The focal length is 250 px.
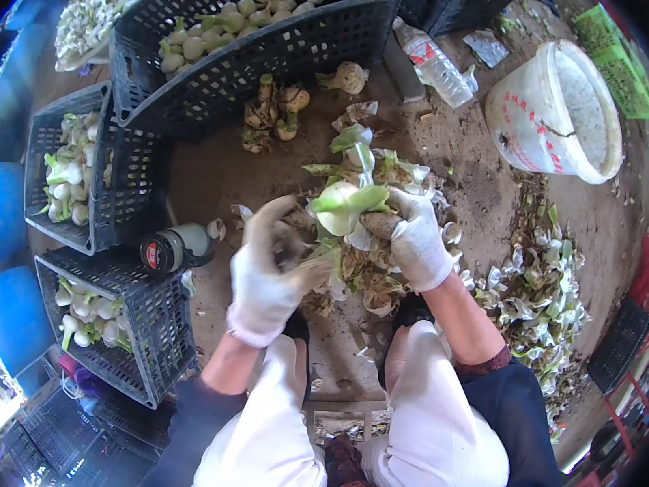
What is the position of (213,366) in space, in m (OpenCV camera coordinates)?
(-0.135, 0.150, 0.258)

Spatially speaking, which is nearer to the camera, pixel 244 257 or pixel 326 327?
pixel 244 257

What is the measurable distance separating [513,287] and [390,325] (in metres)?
0.339

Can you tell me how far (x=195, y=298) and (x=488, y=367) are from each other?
23.90 inches

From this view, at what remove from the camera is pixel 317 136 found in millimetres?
453

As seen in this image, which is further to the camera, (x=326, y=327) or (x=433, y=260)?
(x=326, y=327)

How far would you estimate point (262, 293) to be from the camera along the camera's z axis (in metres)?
0.225

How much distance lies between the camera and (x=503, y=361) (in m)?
0.233

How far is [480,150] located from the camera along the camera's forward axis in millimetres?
441

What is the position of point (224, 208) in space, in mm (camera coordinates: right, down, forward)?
(-209, -74, 494)

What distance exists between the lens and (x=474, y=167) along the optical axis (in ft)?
1.475

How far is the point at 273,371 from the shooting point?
29.8 centimetres

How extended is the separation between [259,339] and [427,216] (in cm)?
21.1

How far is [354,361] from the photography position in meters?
0.557

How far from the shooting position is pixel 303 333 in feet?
1.721

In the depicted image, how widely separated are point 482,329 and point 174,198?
0.617m

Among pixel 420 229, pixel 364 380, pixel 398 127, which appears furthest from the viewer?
pixel 364 380

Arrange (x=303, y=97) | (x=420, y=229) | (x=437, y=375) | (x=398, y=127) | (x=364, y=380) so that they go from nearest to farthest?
(x=420, y=229) → (x=437, y=375) → (x=303, y=97) → (x=398, y=127) → (x=364, y=380)

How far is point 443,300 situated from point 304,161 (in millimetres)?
348

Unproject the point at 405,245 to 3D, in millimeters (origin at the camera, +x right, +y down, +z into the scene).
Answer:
(77, 1, 230)

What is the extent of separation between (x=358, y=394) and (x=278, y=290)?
530 mm

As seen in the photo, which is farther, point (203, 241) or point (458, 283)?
point (203, 241)

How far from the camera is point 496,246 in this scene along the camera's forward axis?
0.483 m
